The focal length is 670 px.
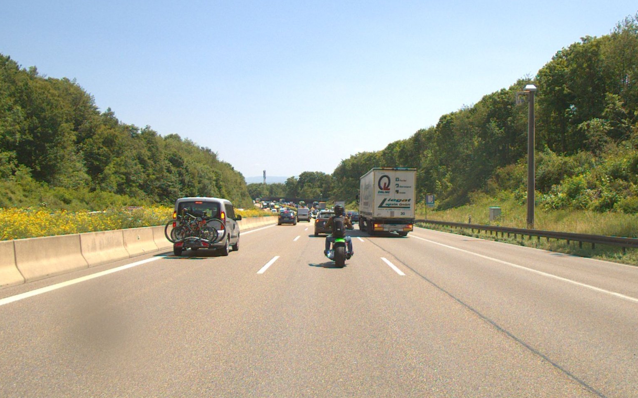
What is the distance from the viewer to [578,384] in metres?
5.84

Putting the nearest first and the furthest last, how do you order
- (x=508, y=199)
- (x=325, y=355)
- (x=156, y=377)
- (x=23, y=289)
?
(x=156, y=377) < (x=325, y=355) < (x=23, y=289) < (x=508, y=199)

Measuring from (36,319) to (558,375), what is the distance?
6874mm

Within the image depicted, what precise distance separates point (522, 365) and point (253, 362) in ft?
8.92

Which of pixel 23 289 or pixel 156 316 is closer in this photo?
pixel 156 316

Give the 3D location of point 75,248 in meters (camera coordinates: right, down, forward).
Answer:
(-5.93, 1.16, 16.44)

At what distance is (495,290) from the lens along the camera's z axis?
42.1ft

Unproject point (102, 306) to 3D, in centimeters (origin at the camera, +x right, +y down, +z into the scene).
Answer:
(-337, 160, 1046)

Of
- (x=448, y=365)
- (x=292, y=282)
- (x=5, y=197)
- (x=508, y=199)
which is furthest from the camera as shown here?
(x=5, y=197)

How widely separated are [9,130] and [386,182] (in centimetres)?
5439

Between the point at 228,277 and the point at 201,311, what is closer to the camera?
the point at 201,311

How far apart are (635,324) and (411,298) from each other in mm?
3723

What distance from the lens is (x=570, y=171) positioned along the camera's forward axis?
161 ft

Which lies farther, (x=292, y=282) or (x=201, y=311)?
(x=292, y=282)

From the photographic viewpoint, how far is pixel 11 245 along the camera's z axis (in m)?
13.2

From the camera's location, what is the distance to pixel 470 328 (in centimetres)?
860

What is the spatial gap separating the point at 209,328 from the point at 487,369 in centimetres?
374

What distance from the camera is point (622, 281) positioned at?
583 inches

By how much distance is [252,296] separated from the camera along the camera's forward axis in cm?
1164

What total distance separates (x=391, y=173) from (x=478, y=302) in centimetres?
2846

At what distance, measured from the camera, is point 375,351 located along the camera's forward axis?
23.6ft

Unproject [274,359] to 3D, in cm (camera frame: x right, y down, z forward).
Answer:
(-45, 157, 682)

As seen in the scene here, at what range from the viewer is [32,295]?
11.7m
